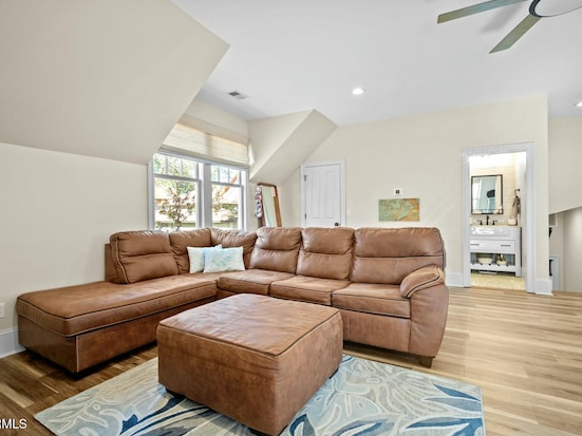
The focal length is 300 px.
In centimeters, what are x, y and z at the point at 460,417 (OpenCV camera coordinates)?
(91, 108, 164)

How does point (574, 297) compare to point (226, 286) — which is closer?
point (226, 286)

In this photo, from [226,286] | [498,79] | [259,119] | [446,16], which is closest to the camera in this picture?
[446,16]

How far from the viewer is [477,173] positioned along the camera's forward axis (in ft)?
21.3

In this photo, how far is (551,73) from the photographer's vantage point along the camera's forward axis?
3574 mm

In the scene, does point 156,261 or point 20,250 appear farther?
point 156,261

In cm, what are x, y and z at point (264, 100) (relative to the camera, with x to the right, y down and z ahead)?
(-39, -170, 435)

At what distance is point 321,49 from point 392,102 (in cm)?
188

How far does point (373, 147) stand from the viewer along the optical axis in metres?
5.31

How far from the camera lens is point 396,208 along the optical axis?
5137 mm

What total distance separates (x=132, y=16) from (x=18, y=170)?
162 cm

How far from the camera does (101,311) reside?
6.96 feet

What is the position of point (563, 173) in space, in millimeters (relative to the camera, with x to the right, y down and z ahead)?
(4457, -725, 5073)

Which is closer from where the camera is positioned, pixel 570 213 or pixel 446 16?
pixel 446 16

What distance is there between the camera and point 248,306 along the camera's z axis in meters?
2.15

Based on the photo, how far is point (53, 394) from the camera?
1831 millimetres

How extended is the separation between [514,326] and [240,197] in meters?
4.09

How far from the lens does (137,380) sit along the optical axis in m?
2.00

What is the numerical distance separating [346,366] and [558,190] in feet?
17.1

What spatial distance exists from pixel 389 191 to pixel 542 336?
2898mm

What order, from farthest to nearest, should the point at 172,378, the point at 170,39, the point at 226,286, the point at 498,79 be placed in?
1. the point at 498,79
2. the point at 226,286
3. the point at 170,39
4. the point at 172,378

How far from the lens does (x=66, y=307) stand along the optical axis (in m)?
2.06

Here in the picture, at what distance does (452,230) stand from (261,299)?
12.0 feet
